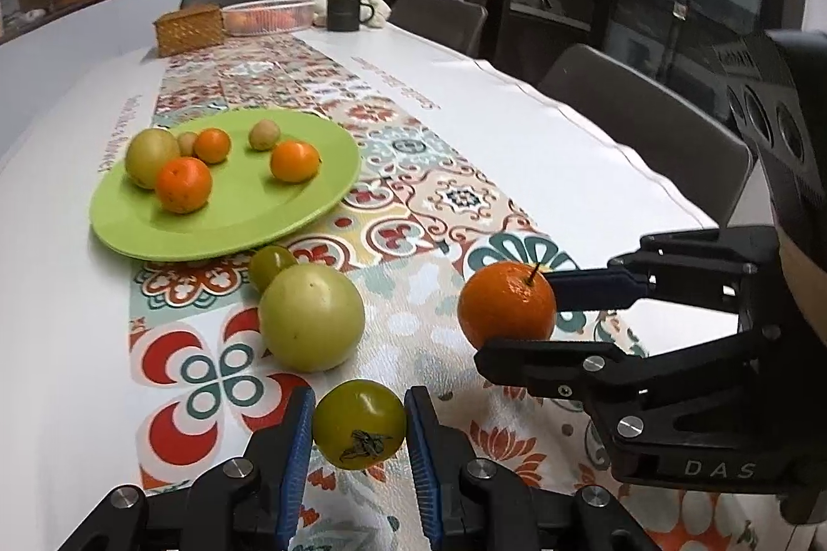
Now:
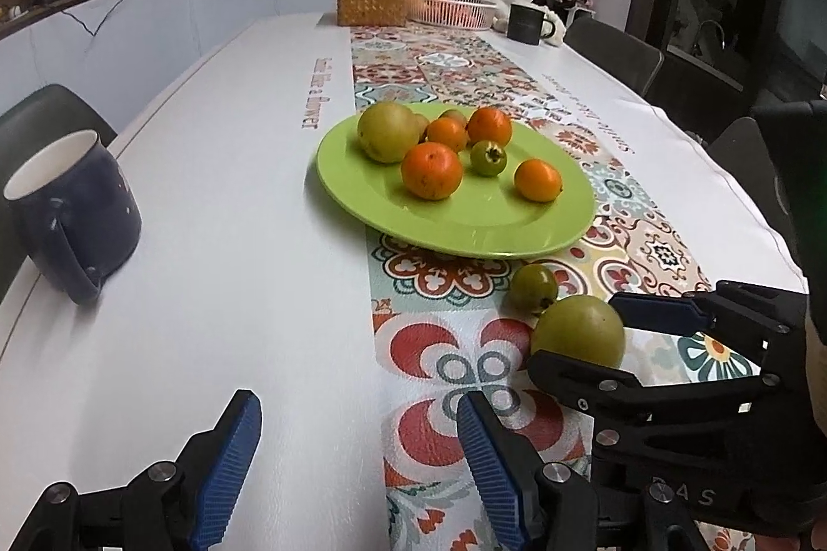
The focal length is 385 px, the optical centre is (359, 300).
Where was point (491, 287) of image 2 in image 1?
[239, 281]
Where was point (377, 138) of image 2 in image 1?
[137, 169]
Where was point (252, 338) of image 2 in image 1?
[42, 379]
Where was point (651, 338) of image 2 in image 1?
[436, 289]
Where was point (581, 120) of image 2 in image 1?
[381, 91]
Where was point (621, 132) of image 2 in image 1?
[427, 92]
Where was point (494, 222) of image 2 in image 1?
[245, 216]
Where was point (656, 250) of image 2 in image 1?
[449, 196]
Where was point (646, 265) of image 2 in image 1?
[434, 214]
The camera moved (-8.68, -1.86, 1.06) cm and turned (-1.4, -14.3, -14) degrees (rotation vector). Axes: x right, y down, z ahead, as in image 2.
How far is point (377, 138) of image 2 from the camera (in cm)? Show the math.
In image 1: (137, 169)
Lens distortion: too large to triangulate
Depth: about 26.1 cm
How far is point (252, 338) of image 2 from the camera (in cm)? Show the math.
In image 1: (42, 379)
Lens distortion: too large to triangulate
Depth: about 19.5 cm
